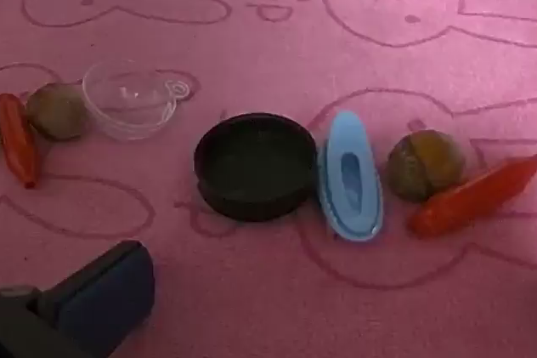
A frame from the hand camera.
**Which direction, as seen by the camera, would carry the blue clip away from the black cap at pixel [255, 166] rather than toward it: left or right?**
right

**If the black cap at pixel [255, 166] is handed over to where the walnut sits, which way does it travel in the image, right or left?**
right

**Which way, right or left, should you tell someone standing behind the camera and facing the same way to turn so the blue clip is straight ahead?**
right

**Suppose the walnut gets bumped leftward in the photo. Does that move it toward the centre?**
yes

